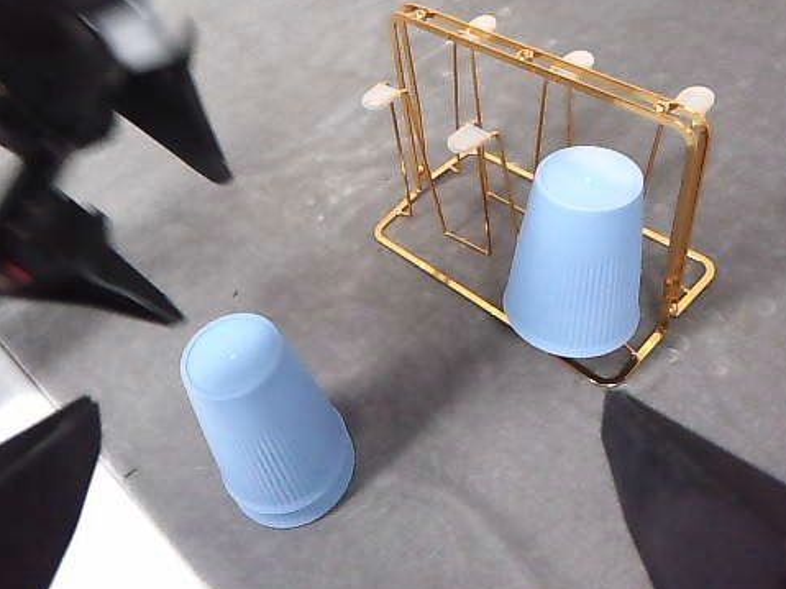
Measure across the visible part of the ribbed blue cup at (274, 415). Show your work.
True span ≈ 7.2 cm
Opposite edges: (207, 443), (324, 395)
Apparent span = √((324 - 207)² + (443 - 395)²) = 126 px
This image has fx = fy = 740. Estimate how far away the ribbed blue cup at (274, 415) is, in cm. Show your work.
Distance from the camera = focal length · true span / apparent span = 740 · 7.2 / 126 = 42.3 cm
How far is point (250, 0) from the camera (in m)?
0.929
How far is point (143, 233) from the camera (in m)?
0.675
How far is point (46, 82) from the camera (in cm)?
27.3
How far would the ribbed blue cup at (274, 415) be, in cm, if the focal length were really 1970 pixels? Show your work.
Distance from the camera = focal length · true span / apparent span = 1970 · 7.2 / 126 = 112.6 cm
